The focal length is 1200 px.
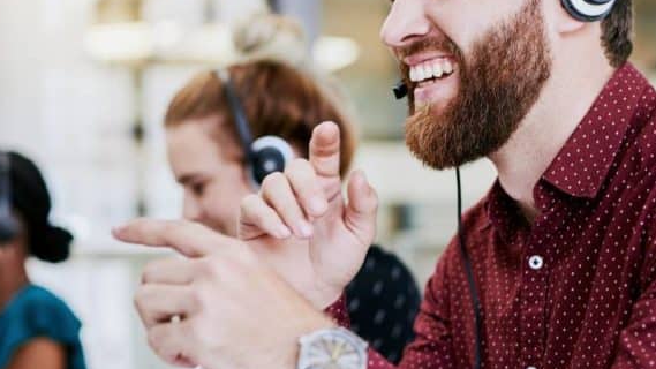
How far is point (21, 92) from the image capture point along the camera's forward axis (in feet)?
14.2

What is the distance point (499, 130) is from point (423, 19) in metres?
0.14

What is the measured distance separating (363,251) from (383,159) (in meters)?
1.98

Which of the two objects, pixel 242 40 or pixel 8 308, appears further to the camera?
pixel 8 308

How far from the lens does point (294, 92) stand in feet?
6.17

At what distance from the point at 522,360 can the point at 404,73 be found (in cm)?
33

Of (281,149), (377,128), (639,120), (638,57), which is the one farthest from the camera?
(377,128)

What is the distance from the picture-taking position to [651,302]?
95 centimetres

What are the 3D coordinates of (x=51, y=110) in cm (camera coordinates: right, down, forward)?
(-98, -26, 426)

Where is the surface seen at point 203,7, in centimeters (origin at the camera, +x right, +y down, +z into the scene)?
(-40, -58, 389)

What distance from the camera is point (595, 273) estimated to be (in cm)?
114

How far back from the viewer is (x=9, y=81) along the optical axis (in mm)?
4358

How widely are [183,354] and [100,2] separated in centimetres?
362

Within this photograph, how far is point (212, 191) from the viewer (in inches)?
73.7

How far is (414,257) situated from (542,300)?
1.48 metres

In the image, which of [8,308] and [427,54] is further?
[8,308]

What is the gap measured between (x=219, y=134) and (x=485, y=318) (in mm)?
691

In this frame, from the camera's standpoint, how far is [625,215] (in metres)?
1.12

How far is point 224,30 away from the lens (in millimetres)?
3847

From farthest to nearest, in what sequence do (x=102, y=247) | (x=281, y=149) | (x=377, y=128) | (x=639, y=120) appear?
(x=102, y=247), (x=377, y=128), (x=281, y=149), (x=639, y=120)

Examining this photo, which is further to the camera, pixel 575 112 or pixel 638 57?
pixel 638 57

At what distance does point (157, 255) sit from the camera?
11.7 ft

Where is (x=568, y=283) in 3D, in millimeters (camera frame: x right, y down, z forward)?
(236, 96, 1171)
